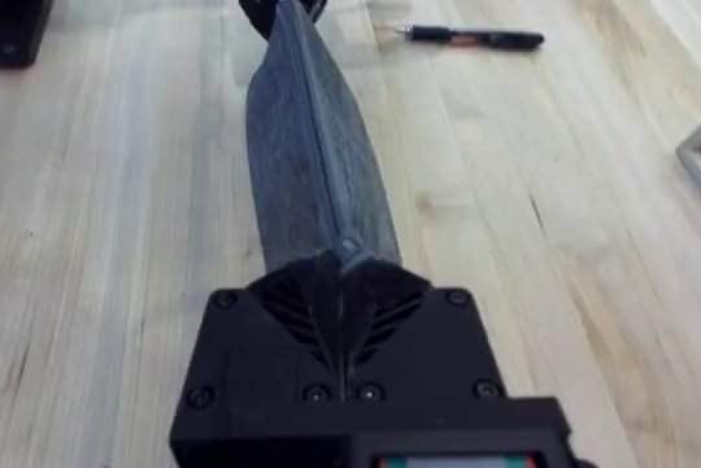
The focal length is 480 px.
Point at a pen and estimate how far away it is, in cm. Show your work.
Position in the image: (497, 39)
Edges: (402, 34), (542, 42)
Apparent size = √((542 - 402)² + (42 - 34)²) = 140 px
Actual size ≈ 13.3 cm
Depth = focal length × actual size / apparent size = 480 × 13.3 / 140 = 45.6 cm
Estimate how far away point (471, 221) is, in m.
0.342
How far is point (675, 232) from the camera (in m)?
0.354
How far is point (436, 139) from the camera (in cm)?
38.1
